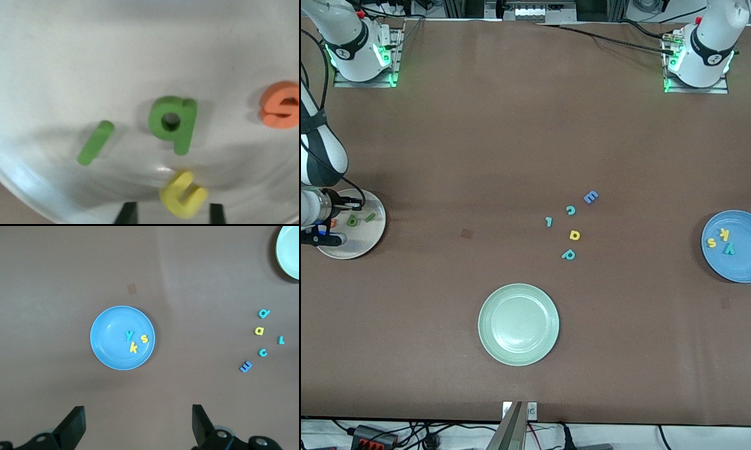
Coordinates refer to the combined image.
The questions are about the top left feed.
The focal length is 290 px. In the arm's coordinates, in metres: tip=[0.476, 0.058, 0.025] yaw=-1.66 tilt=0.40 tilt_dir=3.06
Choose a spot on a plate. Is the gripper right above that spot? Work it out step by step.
Plate: at (177, 22)
Going straight down, the gripper lands at: (175, 194)
Offset right in the picture ≈ 0.004 m
Offset up in the picture ≈ 0.103 m
Picture right, in the arm's axes = (cos(yaw), sin(yaw)) = (cos(-1.66), sin(-1.66)) = (-0.089, -0.996)
Picture up, in the arm's axes = (-sin(yaw), cos(yaw)) = (0.996, -0.089)
Move = offset right × picture right + offset up × picture up = 0.004 × (-0.089, -0.996) + 0.103 × (0.996, -0.089) = (0.102, -0.013) m
New position = tip + move = (0.476, 0.058) + (0.102, -0.013) = (0.578, 0.045) m
Length of the move = √(0.102² + (-0.013)²) = 0.103 m
Lined up (within 0.02 m)? 0.103 ≥ 0.02, so no
